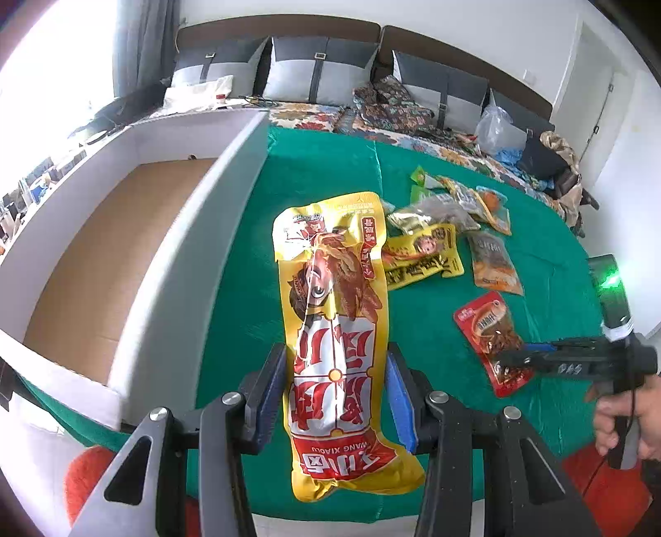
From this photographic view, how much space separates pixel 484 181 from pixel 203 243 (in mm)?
704

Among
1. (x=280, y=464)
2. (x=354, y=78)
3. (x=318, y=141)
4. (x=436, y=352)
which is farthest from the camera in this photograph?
(x=354, y=78)

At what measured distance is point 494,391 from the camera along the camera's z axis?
21.4 cm

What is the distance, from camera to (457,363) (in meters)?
0.23

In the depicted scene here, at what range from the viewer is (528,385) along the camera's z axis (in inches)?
8.65

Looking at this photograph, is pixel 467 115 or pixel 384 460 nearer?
pixel 384 460

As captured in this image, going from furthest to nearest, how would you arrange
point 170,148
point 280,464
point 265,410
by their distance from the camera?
point 170,148 > point 280,464 > point 265,410

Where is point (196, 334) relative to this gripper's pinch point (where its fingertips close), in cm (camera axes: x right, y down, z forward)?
(-11.6, 0.8, 6.2)

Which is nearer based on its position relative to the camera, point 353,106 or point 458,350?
point 458,350

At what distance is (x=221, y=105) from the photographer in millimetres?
806

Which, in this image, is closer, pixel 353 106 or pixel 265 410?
pixel 265 410

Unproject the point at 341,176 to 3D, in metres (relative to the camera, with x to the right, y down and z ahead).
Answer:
(0.015, -0.193, 0.427)

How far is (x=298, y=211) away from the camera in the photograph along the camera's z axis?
12.2 cm

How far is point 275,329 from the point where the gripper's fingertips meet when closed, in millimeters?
112

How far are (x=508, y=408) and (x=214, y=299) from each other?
24.9cm

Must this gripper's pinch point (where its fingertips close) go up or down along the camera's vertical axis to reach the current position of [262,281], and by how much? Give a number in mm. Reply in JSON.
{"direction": "up", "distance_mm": 38}

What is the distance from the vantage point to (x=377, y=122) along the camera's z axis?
35.22 inches

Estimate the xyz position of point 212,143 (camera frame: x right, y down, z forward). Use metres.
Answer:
(-0.219, -0.258, 0.376)

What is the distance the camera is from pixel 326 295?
0.339 feet

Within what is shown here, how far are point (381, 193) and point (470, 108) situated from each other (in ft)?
4.01

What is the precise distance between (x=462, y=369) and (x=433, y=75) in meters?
1.44

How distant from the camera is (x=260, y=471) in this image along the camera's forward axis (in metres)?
0.15

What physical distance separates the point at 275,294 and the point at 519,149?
1.61 metres

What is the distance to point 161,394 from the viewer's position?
12.0 centimetres

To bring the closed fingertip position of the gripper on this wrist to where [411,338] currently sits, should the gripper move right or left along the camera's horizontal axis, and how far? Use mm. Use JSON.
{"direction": "right", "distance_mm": 79}

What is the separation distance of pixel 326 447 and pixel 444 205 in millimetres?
332

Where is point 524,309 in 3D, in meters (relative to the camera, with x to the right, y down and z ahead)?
(0.280, 0.037, 0.295)
